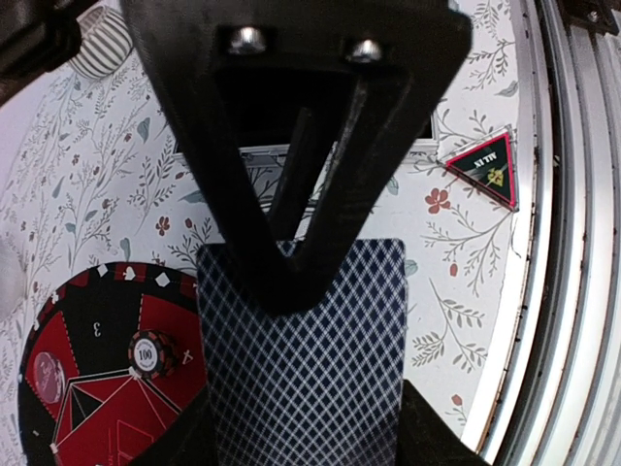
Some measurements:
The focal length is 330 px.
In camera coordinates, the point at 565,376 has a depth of 16.3 centimetres.
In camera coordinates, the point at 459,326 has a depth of 19.4 centimetres.
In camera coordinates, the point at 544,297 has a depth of 19.7 centimetres.
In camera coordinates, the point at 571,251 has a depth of 18.2 centimetres.
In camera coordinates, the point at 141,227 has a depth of 28.2 centimetres.
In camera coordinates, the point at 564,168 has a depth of 20.8 centimetres.
